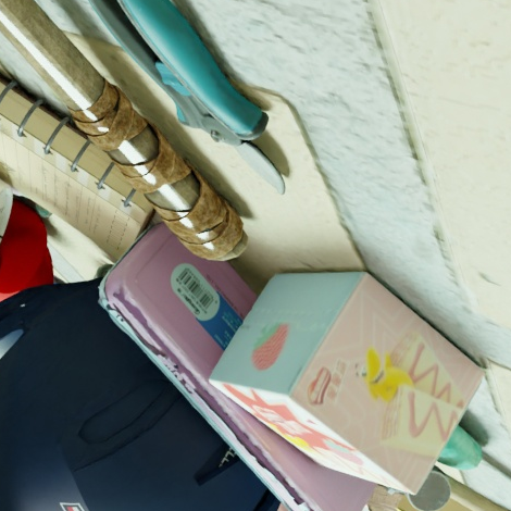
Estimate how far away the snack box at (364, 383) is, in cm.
53.9
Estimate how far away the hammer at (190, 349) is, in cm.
87.2
